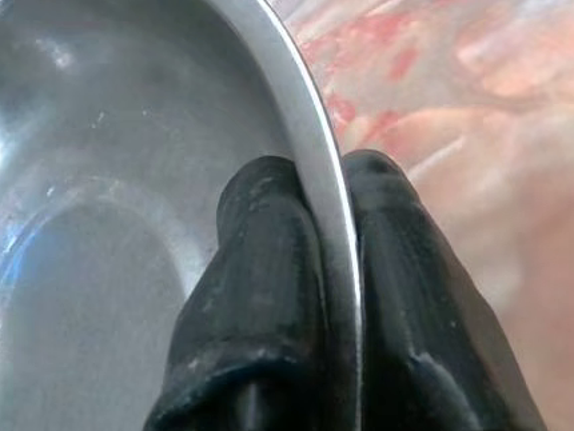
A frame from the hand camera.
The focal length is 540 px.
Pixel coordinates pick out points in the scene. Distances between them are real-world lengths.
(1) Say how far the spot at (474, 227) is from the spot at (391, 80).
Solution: About 12.0 centimeters
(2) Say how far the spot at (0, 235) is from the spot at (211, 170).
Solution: About 8.9 centimeters
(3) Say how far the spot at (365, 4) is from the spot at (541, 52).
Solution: About 16.7 centimeters
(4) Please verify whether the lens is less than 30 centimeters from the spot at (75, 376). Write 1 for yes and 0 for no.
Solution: 1
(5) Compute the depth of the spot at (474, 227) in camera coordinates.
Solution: About 16.4 centimeters
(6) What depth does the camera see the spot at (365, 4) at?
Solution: About 34.6 centimeters
